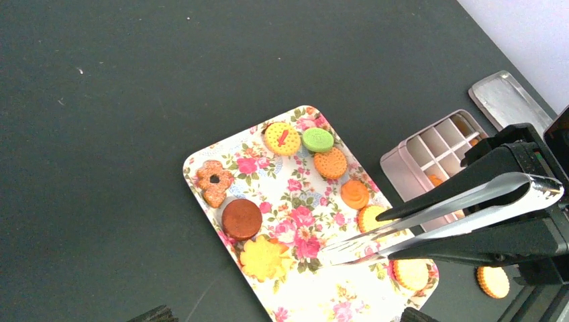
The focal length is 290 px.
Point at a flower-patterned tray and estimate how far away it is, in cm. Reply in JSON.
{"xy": [342, 293], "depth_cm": 33.3}
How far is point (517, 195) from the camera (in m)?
0.154
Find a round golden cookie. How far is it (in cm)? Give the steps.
Position in the image: (281, 139)
Edges: (264, 138), (300, 138)
Size in pixels = 300 - 264 = 36 px
True size: about 4.9 cm
Depth = focal length * true size / size in pixels = 290 * 4.9 / 36 = 39.5 cm
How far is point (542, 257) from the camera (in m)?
0.175
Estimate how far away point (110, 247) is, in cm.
27.9
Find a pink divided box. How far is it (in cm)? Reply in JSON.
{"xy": [425, 157], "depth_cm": 41.7}
